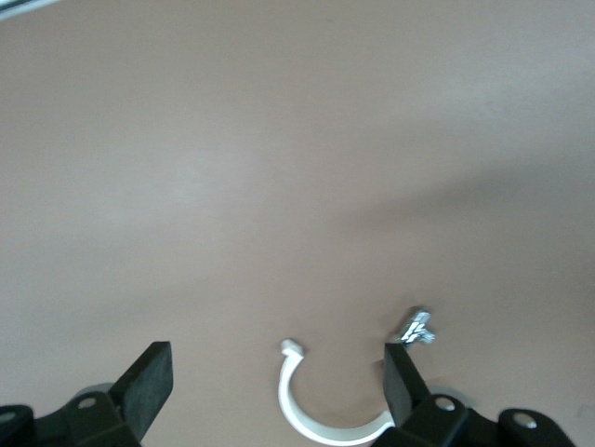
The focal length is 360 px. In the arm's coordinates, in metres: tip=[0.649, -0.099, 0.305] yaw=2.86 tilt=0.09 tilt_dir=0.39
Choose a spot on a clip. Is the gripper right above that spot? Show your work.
Clip: at (313, 428)
Where the gripper would land: (309, 241)
Error right in the picture ~ 0.001 m
Error up in the picture ~ -0.266 m
Picture right, in the arm's axes = (cos(yaw), sin(yaw)) = (cos(2.86), sin(2.86)) = (-0.961, 0.278)
Picture up, in the arm's axes = (-sin(yaw), cos(yaw)) = (-0.278, -0.961)
Move = error right * picture right + error up * picture up = 0.001 * (-0.961, 0.278) + (-0.266) * (-0.278, -0.961) = (0.073, 0.256) m
Target = tip + move = (0.649, -0.099) + (0.073, 0.256) = (0.722, 0.157) m
Length of the move = sqrt(0.073**2 + 0.256**2) = 0.266 m
Lined up (within 0.02 m)? 0.266 >= 0.02, so no
